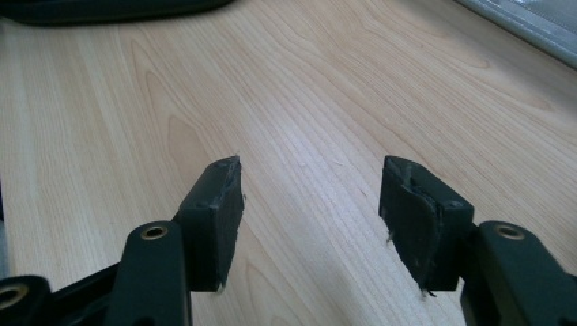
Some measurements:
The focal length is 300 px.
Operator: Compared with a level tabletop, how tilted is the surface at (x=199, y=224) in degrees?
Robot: 39
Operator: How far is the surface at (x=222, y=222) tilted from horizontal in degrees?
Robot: 87
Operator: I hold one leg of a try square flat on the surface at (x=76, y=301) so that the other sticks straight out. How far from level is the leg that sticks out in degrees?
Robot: 38
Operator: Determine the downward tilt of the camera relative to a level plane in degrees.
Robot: 61
